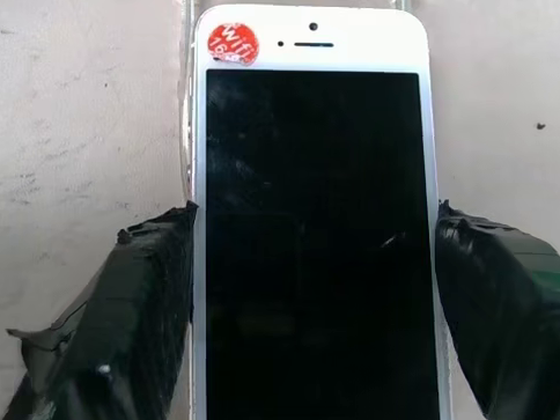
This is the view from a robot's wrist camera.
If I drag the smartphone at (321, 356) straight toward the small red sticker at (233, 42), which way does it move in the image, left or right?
Left.
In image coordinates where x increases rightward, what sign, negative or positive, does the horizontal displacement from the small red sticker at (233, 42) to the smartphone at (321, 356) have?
Positive.
